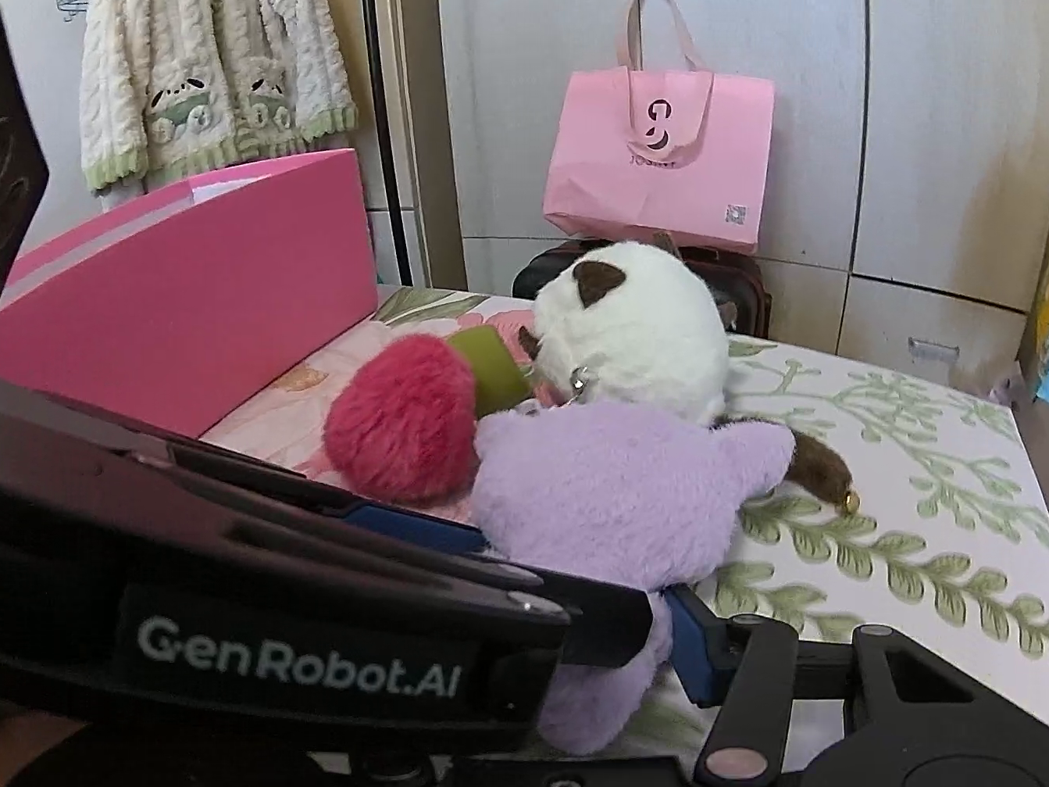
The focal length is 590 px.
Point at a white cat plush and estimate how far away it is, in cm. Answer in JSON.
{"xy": [629, 325], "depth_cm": 20.8}
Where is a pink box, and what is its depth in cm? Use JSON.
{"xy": [169, 307], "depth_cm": 21.8}
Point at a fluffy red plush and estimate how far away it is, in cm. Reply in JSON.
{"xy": [399, 431], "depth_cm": 19.4}
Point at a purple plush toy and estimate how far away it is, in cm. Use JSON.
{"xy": [603, 491], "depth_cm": 13.8}
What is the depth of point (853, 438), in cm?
23.7
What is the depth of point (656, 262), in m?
0.215
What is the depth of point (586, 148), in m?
0.757
